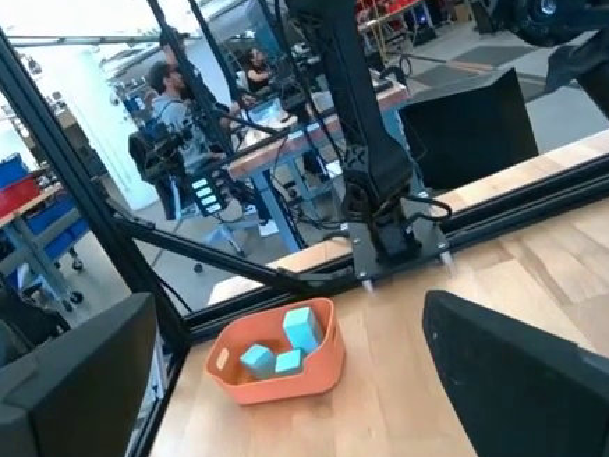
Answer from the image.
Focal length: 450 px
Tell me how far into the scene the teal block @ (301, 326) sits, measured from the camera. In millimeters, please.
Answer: 500 millimeters
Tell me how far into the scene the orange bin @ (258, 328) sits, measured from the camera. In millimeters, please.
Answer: 562 millimeters
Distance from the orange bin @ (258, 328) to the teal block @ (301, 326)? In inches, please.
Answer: 3.1 inches
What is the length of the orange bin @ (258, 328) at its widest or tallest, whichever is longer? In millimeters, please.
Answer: 159 millimeters
